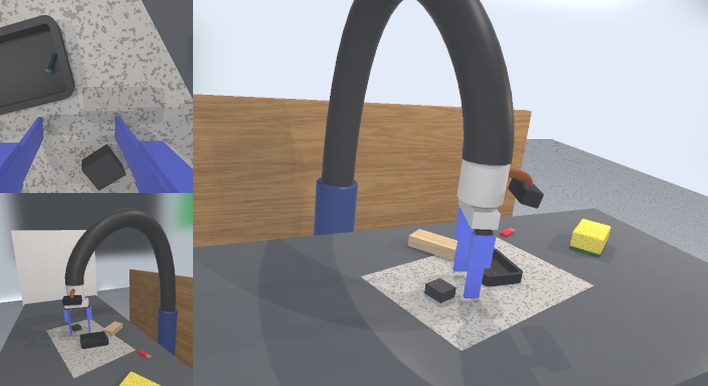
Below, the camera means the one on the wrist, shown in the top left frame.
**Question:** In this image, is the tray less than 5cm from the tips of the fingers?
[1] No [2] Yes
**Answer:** [1] No

